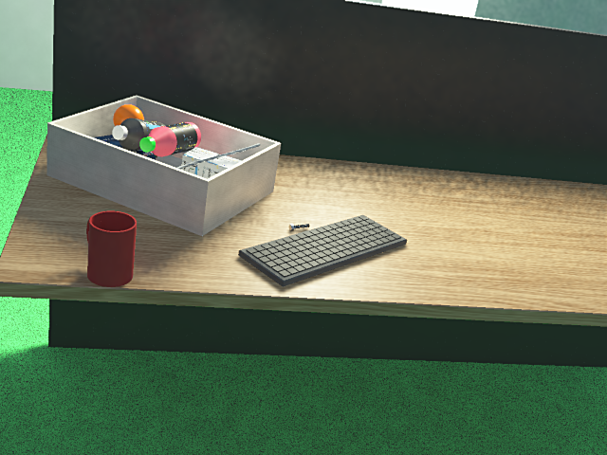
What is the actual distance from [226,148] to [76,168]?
0.35 meters

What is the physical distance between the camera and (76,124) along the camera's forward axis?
1.69m

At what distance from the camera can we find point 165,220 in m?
1.56

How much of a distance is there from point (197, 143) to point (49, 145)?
12.32 inches

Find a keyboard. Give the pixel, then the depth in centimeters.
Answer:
[321,249], 152.5 centimeters

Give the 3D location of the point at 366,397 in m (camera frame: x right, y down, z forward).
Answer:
(0.196, 0.530, 2.397)

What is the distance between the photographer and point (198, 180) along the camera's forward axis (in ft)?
4.88

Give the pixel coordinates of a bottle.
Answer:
(172,139)

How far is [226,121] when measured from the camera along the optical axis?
6.952 ft

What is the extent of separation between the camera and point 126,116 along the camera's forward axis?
1728mm

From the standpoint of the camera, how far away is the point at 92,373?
90.26 inches

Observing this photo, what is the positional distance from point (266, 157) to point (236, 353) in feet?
3.25

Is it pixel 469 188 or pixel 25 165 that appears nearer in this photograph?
pixel 469 188

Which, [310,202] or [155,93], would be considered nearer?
[310,202]

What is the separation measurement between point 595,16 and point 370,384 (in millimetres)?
3595

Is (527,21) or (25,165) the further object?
(527,21)

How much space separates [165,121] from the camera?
1.84m

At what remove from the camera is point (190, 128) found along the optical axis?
1683mm

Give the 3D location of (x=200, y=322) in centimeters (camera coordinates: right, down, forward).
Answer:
(-32.2, 29.9, 241.2)
